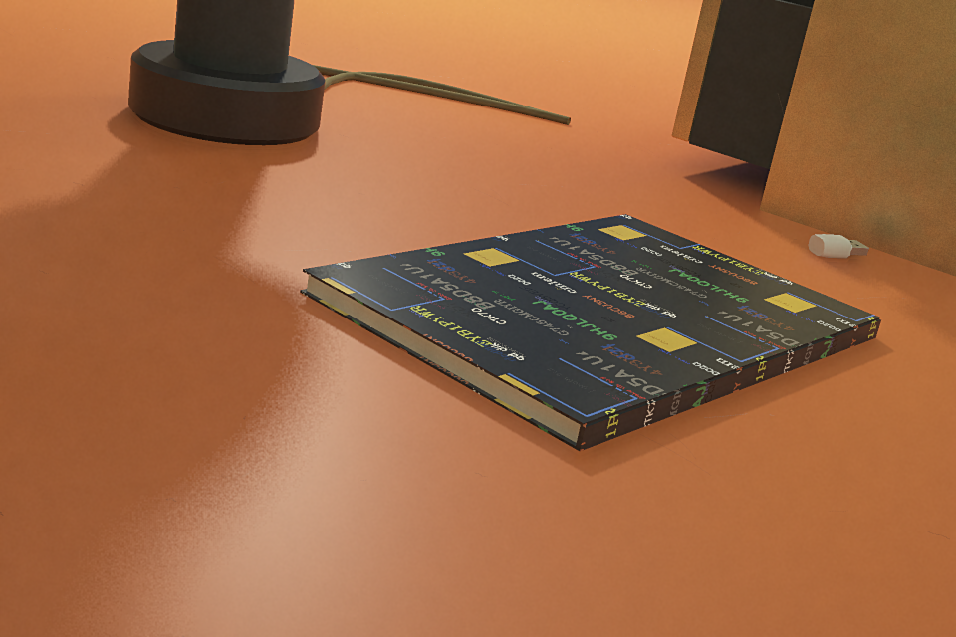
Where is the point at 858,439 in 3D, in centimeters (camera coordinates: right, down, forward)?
(13.7, 4.3, 44.0)

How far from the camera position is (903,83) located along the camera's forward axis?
656mm

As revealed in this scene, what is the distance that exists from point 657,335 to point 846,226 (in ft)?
0.862

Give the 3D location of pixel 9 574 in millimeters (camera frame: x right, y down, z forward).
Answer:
(-110, 60, 288)

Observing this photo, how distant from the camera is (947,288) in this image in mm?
636

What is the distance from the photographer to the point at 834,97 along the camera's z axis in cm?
68.0

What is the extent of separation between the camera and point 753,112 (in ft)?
2.435

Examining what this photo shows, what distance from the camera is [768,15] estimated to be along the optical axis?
28.51 inches

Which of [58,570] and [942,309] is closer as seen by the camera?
[58,570]

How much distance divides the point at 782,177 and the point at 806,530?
374 millimetres

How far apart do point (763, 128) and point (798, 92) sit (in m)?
0.050

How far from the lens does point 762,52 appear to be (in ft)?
2.398

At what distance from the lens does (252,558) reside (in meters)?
0.310

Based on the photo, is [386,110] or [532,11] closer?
[386,110]

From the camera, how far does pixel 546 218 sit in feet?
2.072

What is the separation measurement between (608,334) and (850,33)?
0.983 feet
